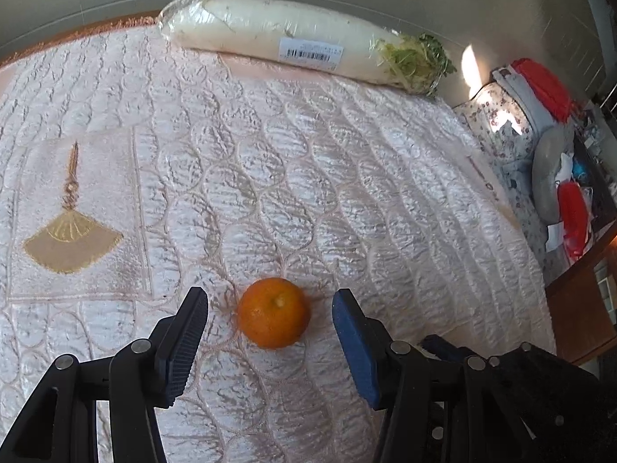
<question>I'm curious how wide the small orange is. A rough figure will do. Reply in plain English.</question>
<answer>I'd estimate 33 mm.</answer>
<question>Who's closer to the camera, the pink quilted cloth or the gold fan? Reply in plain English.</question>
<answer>the gold fan</answer>
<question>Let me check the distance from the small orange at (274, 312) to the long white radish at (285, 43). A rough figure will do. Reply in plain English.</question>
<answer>The distance is about 232 mm.</answer>
